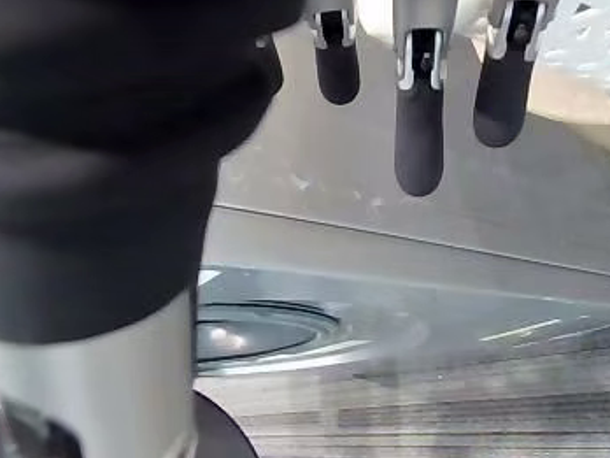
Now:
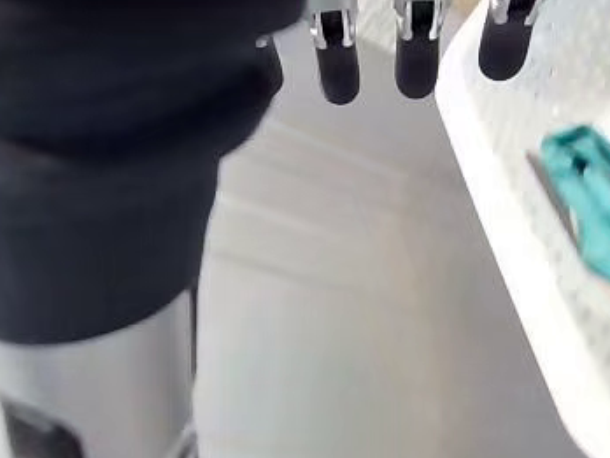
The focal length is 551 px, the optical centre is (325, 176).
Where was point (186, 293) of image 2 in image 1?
on the gripper
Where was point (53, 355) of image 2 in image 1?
on the gripper
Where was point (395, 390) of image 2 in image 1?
hidden
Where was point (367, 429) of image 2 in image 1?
hidden
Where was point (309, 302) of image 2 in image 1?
hidden
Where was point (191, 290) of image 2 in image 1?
on the gripper
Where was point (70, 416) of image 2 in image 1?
on the gripper
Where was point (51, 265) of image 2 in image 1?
on the gripper
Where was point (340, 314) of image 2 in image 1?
hidden
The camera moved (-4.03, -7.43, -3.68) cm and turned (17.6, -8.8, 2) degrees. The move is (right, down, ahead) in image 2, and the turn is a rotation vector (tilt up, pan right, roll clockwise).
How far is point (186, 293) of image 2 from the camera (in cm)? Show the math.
Same point in image 1: it moves with the camera, so can't triangulate
Estimated depth ≈ 7.2 cm
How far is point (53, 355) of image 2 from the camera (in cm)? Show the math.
Same point in image 1: it moves with the camera, so can't triangulate
Estimated depth ≈ 6.3 cm
